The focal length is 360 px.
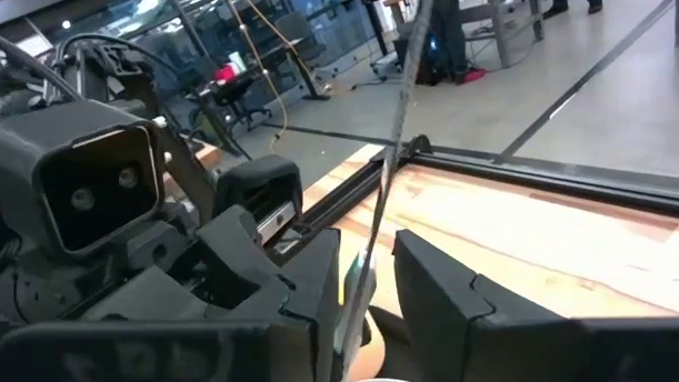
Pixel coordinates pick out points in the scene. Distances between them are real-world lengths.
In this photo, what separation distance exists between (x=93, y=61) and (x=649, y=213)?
634 millimetres

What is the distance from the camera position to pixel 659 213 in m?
0.426

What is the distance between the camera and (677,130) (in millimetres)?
1737

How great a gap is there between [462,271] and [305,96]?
17.203ft

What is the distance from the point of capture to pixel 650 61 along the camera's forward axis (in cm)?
232.7

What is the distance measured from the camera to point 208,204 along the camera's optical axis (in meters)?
0.546

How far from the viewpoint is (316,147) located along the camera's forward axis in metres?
3.508

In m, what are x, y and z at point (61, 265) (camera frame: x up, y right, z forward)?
(-0.028, -0.103, 0.133)

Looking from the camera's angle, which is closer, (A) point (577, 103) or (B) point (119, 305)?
(B) point (119, 305)

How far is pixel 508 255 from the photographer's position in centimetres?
47.0

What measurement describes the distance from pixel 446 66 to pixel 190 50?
3.013m

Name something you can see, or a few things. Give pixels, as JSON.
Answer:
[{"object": "thin rod", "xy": [391, 156]}]

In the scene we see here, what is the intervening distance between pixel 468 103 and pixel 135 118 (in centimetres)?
310.6

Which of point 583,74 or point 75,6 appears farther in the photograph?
point 75,6

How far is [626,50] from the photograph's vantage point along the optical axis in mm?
2580

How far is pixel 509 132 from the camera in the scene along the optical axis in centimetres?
234.6

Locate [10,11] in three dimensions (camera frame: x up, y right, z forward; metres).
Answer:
(1.855, -3.397, 3.687)

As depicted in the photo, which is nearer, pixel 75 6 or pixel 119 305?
pixel 119 305
